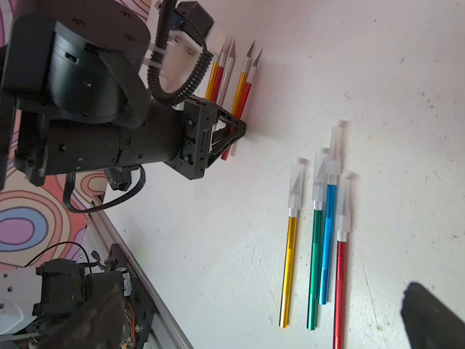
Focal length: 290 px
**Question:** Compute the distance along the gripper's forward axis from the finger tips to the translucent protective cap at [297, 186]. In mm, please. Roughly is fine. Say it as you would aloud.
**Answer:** one hundred seventy-three millimetres

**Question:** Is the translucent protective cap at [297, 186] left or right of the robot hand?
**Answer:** right

